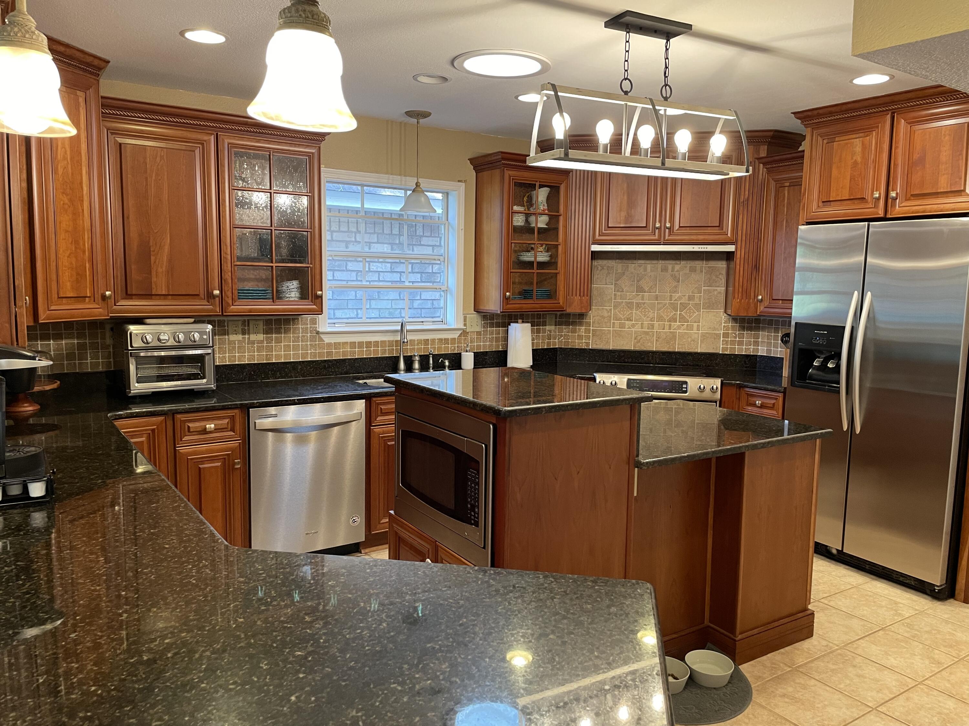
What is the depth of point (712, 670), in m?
2.731
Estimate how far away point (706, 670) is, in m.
2.731
